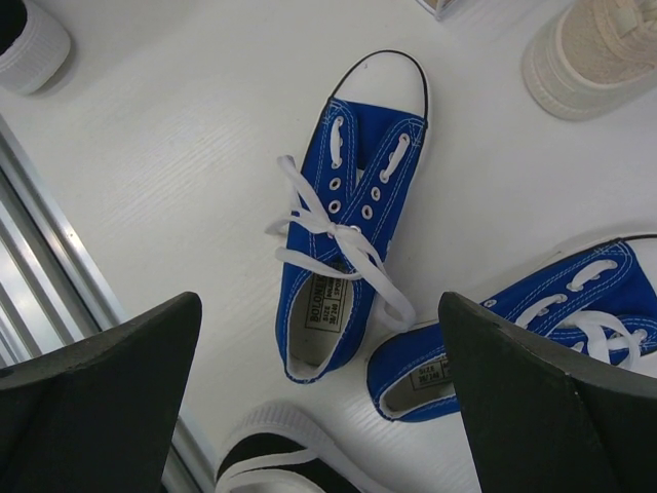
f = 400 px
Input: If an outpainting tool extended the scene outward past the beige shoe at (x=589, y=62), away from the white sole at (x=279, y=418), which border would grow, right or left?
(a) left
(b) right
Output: b
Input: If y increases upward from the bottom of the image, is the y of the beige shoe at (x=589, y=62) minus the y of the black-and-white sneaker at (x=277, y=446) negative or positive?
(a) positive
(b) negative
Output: a
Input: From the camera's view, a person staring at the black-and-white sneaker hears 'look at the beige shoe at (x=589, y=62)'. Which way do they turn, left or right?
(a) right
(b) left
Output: a
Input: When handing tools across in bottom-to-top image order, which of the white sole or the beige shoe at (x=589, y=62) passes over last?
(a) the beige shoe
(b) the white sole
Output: a
